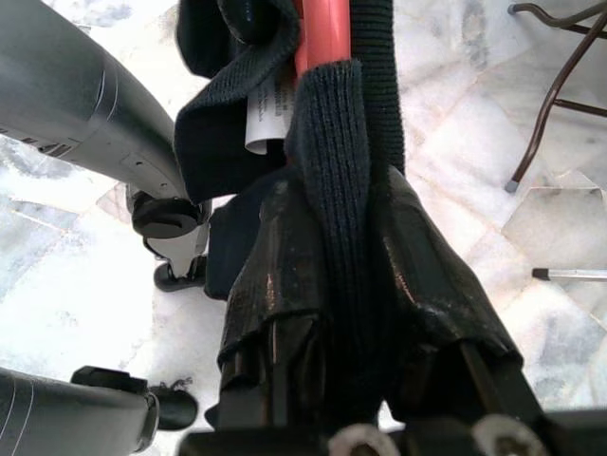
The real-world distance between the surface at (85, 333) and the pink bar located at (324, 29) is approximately 31 inches.
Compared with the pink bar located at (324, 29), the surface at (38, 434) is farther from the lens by 7 inches.
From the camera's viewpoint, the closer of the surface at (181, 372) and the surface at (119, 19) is the surface at (181, 372).
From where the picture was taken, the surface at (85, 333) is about 28 inches away.
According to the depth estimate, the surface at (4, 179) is 31 inches from the camera.
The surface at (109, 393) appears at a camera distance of 14 inches.
